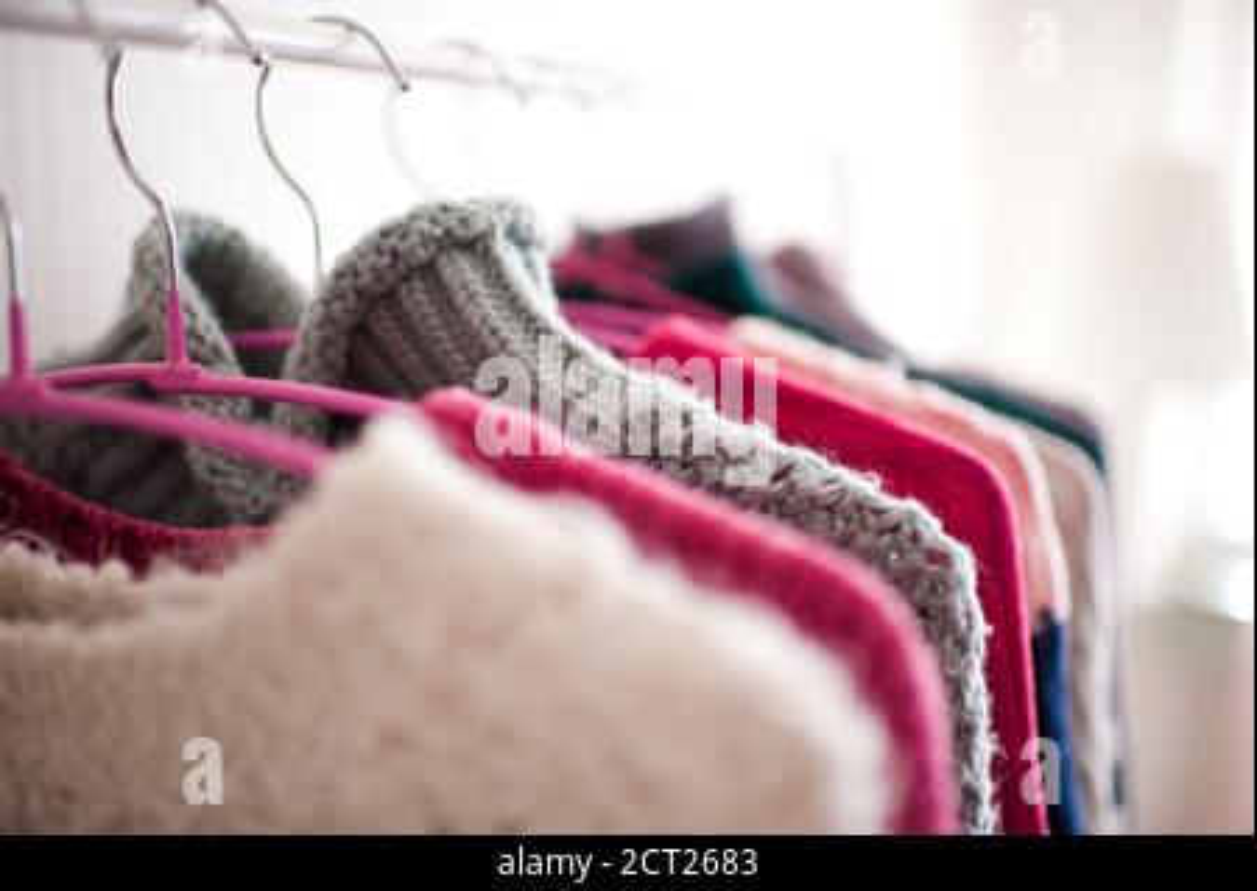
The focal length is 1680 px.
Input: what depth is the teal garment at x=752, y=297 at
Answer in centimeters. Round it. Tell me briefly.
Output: 98 centimetres.
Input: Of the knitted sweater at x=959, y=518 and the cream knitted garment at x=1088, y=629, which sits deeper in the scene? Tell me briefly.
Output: The cream knitted garment, by depth.
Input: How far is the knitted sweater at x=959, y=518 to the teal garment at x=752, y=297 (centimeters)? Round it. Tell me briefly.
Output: It comes to 33 centimetres.
